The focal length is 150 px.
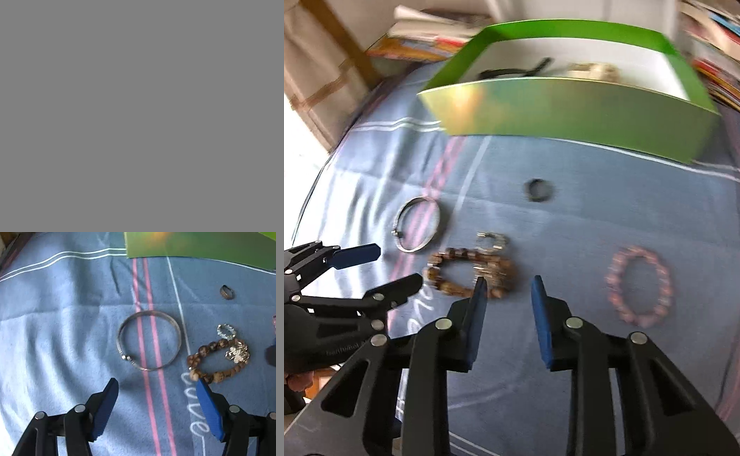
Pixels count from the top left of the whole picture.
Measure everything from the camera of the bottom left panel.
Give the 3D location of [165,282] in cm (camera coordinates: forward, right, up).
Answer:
(16.0, 3.0, 7.2)

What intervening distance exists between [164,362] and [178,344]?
0.022m

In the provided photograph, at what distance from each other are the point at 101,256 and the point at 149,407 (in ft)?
0.645

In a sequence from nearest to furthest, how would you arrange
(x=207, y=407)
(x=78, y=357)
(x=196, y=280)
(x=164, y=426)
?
(x=207, y=407) < (x=164, y=426) < (x=78, y=357) < (x=196, y=280)

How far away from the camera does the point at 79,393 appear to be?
0.130 metres

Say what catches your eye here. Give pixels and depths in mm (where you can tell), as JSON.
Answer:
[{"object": "silver charm", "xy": [239, 353], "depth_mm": 125}, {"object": "silver bangle", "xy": [149, 341]}, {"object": "small clear bead ring", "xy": [226, 331]}, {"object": "brown bead bracelet", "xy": [207, 362]}, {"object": "green box", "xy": [199, 243], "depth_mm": 144}, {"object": "dark ring", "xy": [227, 292]}]

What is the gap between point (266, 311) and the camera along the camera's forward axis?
0.483 ft

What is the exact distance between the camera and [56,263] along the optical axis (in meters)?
0.177

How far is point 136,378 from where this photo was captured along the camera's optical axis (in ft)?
0.435

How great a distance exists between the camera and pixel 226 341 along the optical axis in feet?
0.438

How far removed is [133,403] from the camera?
126 millimetres

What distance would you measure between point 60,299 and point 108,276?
65 mm

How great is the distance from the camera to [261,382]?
122 mm

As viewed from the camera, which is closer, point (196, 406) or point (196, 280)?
point (196, 406)

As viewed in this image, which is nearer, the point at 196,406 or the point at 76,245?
the point at 196,406

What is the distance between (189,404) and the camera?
0.404ft

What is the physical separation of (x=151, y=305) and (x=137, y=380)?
0.079 m

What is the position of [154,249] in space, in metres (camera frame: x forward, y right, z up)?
(0.159, 0.018, 0.120)
